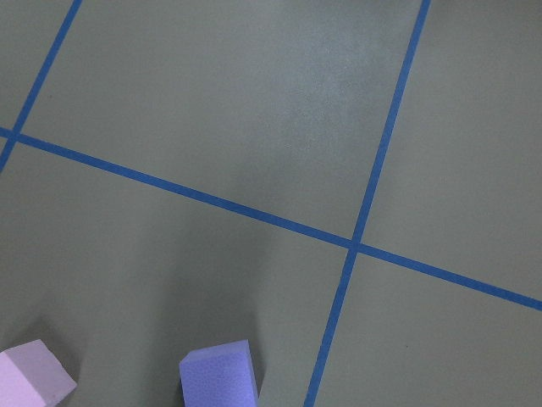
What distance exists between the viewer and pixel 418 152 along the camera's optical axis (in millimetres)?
448

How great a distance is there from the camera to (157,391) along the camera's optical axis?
398 millimetres

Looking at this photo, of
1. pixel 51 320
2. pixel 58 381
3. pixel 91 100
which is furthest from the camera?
pixel 91 100

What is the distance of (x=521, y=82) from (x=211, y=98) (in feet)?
1.21

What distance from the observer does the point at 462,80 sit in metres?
0.46

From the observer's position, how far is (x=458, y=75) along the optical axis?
46.5 cm

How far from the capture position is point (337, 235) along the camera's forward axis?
1.409 ft

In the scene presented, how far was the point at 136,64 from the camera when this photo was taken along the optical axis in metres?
0.46

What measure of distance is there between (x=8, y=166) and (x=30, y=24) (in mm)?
175

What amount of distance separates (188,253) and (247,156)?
0.414ft

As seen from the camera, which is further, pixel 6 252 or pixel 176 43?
pixel 176 43

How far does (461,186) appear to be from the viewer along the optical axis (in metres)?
0.44

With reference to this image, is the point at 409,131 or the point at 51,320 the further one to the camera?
the point at 409,131

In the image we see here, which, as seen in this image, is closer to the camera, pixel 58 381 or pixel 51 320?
pixel 58 381

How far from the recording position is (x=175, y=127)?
17.55 inches

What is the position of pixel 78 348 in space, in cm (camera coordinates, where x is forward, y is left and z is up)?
(40.3, 19.9, -15.2)

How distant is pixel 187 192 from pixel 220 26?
0.20 meters

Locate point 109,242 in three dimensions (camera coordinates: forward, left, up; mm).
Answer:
(422, 174, -44)

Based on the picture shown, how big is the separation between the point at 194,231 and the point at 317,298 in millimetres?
150

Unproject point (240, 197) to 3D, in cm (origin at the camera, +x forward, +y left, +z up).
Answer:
(43.4, 3.5, 0.5)

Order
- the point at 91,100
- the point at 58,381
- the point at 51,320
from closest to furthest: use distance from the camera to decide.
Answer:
the point at 58,381
the point at 51,320
the point at 91,100

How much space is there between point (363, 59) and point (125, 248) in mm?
348

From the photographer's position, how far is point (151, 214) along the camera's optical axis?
428 millimetres
